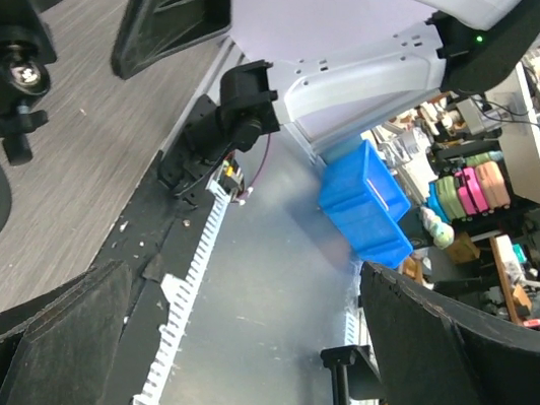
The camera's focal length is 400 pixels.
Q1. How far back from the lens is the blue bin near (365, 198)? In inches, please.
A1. 30.2 inches.

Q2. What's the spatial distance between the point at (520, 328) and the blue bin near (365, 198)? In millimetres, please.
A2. 696 millimetres.

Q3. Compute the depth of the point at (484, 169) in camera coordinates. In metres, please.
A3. 4.303 metres.

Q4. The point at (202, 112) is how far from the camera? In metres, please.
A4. 0.602 metres.

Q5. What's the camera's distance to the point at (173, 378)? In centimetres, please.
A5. 40.3 centimetres.

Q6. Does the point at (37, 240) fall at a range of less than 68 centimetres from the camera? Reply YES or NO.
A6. YES.

